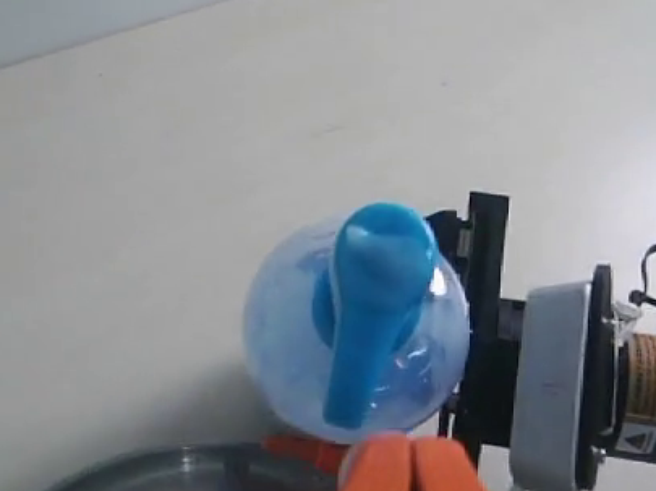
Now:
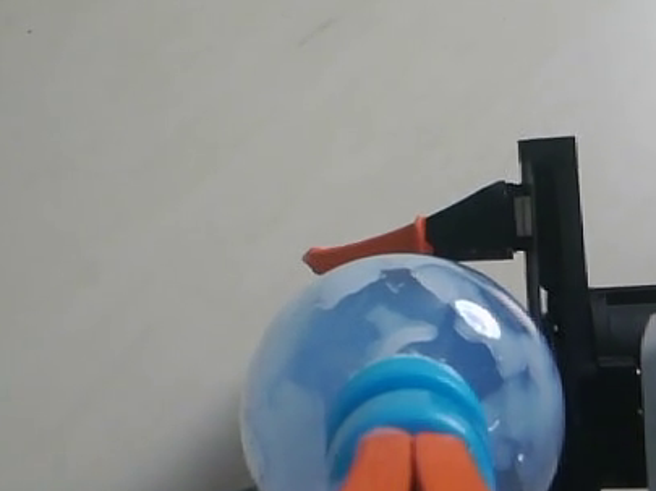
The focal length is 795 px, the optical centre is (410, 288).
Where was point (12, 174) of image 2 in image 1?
[67, 195]
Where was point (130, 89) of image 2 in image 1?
[175, 160]
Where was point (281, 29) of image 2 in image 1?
[299, 149]
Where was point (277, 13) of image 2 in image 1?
[299, 138]
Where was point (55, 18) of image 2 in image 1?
[132, 101]
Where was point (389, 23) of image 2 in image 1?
[380, 164]
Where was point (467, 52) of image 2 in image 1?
[433, 197]
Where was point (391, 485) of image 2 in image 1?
on the gripper
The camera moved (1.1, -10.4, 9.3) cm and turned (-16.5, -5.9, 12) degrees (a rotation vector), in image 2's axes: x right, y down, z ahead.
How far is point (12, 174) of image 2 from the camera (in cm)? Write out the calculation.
Same point in image 1: (67, 195)
Lens distortion: small
With the camera's turn undone = (67, 195) rotated by (16.5, 5.9, -12) degrees = (106, 28)
Disparity in y = 28 - 174 = -146 px
Pixels from centre = 28 - 288 = -260 px
Depth = (focal length * move down - pixels from centre * move ahead) / disparity = (795 * (-10.4) - (-260) * 9.3) / (-146) = (-8268 - (-2418)) / (-146) = -5850 / (-146) = 40.1 cm
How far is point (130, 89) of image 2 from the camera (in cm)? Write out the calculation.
Same point in image 1: (175, 160)
Lens distortion: small
With the camera's turn undone = (175, 160) rotated by (16.5, 5.9, -12) degrees = (199, -36)
Disparity in y = -36 - 89 = -125 px
Pixels from centre = -36 - 288 = -324 px
Depth = (focal length * move down - pixels from centre * move ahead) / disparity = (795 * (-10.4) - (-324) * 9.3) / (-125) = (-8268 - (-3013.2)) / (-125) = -5254.8 / (-125) = 42.0 cm
